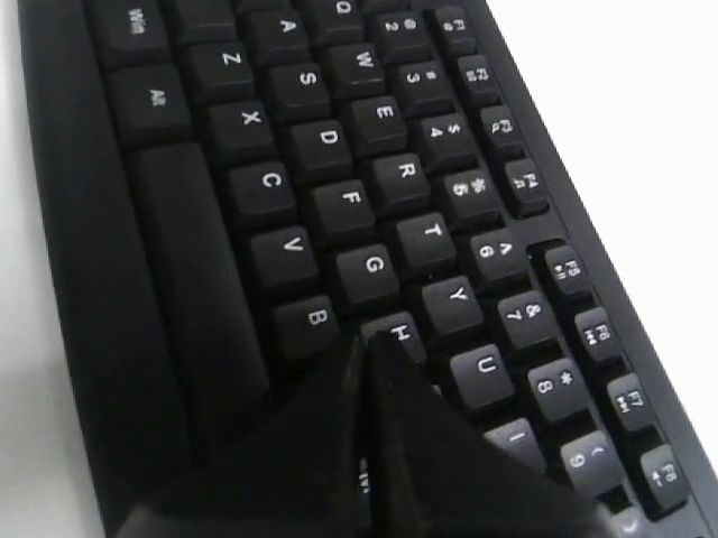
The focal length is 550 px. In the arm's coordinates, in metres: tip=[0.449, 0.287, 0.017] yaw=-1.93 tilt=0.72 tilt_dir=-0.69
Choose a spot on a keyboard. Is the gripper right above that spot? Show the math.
Keyboard: pixel (275, 178)
Spot straight below the gripper: (354, 403)
Error right in the image: about -0.021 m
Error up in the image: about 0.055 m
Image right, in the arm's axes = (cos(yaw), sin(yaw)) = (cos(-1.93), sin(-1.93)) = (-0.352, -0.936)
Image up, in the arm's axes = (-sin(yaw), cos(yaw)) = (0.936, -0.352)
Move = error right * image right + error up * image up = -0.021 * (-0.352, -0.936) + 0.055 * (0.936, -0.352) = (0.059, 0.000) m
Goal = tip + move = (0.449, 0.287) + (0.059, 0.000) = (0.508, 0.287) m
Distance to move = sqrt(0.059^2 + 0.000^2) = 0.059 m
Lined up (within 0.02 m)? 0.059 >= 0.02, so no
